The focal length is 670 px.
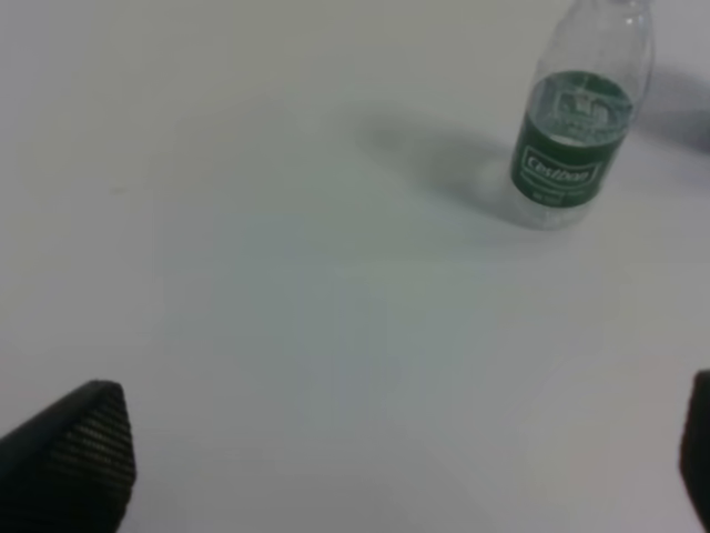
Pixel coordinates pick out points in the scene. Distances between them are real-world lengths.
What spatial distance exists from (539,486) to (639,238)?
181 mm

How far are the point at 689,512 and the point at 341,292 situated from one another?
20.9 centimetres

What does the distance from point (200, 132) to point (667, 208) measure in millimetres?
318

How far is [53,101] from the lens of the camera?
19.27 inches

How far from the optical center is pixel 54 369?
361mm

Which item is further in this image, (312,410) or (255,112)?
(255,112)

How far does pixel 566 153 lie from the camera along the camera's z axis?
14.61 inches

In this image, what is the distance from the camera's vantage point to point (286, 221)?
1.401ft

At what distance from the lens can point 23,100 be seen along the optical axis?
488mm

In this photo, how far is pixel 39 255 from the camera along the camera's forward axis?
407mm

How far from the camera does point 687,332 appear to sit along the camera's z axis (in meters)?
0.384

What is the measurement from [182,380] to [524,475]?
0.182 m

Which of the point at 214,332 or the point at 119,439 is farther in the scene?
the point at 214,332

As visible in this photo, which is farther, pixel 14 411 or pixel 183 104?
pixel 183 104

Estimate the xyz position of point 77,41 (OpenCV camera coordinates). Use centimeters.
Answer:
(-22.3, -17.9, 53.2)

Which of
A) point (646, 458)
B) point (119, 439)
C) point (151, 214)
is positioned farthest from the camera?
point (151, 214)

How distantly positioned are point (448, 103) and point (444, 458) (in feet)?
0.890

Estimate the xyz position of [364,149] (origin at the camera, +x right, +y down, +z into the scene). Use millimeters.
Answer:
(2, -84, 467)

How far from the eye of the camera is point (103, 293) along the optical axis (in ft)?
1.283

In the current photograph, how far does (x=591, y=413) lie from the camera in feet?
1.157

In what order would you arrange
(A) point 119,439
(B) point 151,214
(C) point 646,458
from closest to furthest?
(A) point 119,439, (C) point 646,458, (B) point 151,214

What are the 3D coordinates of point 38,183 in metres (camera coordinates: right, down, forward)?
(-0.210, -0.056, 0.441)

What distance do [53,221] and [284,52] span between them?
0.722ft
